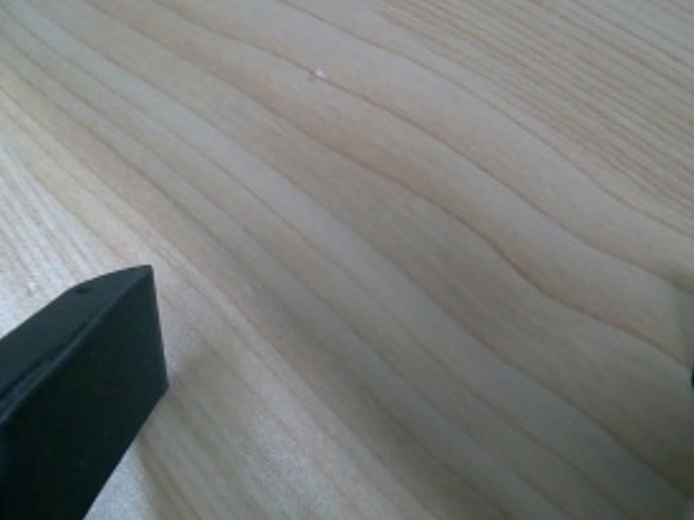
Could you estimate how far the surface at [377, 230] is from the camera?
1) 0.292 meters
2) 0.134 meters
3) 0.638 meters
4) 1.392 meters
2) 0.134 meters
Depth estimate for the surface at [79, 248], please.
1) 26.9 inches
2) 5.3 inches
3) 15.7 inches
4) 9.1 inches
2) 5.3 inches
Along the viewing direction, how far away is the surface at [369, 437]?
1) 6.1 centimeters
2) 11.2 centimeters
2) 11.2 centimeters
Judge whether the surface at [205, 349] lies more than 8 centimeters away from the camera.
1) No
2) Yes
2) Yes
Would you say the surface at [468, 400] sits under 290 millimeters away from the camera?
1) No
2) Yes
2) Yes
